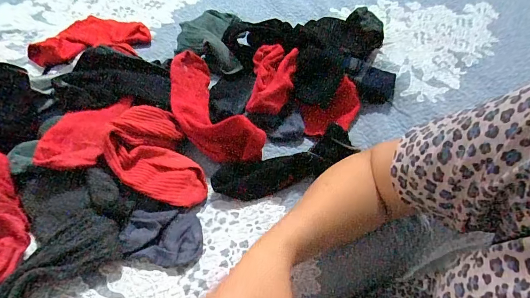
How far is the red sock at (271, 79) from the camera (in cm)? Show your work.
Endpoints: (278, 44), (267, 113)
Physical size ≈ 9.9 cm
Apparent size = sqrt((278 - 267)^2 + (113 - 44)^2) = 70 px
Focal length ≈ 330 px
Depth = focal length * physical size / apparent size = 330 * 9.9 / 70 = 46.7 cm
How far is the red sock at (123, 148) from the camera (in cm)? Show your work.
Endpoints: (39, 139), (207, 189)
Physical size ≈ 20.7 cm
Apparent size = sqrt((207 - 39)^2 + (189 - 139)^2) = 175 px
Depth = focal length * physical size / apparent size = 330 * 20.7 / 175 = 39.0 cm
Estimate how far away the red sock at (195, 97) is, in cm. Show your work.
Endpoints: (173, 57), (260, 158)
Physical size ≈ 17.4 cm
Apparent size = sqrt((260 - 173)^2 + (158 - 57)^2) = 133 px
Depth = focal length * physical size / apparent size = 330 * 17.4 / 133 = 43.2 cm
